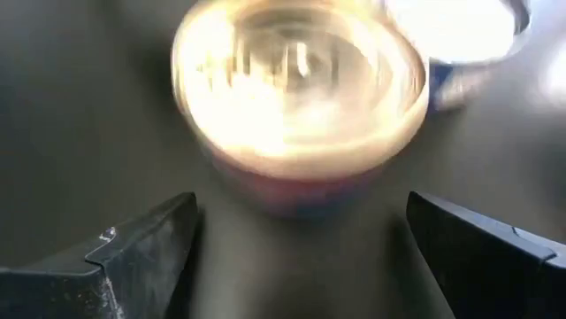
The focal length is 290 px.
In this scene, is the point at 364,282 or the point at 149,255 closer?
the point at 149,255

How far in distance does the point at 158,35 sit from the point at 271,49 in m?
0.110

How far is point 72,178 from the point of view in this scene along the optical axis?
0.408 feet

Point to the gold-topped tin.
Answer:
(296, 97)

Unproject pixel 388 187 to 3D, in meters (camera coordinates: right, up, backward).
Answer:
(0.046, -0.012, -0.122)

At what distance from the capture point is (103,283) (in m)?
0.058

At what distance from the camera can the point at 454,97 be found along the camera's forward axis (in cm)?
13.7

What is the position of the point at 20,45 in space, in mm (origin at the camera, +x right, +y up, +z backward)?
(-155, 67, -169)

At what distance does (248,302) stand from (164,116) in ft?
0.311

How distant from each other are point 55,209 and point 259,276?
89 mm

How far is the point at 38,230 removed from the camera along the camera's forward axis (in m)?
0.112

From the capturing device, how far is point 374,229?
0.372 ft

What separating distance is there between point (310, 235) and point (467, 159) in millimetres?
81

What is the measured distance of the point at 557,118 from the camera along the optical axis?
0.144 metres

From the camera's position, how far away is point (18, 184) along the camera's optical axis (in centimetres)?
12.2

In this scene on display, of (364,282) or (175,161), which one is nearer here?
(364,282)

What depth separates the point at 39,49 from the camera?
0.167 m
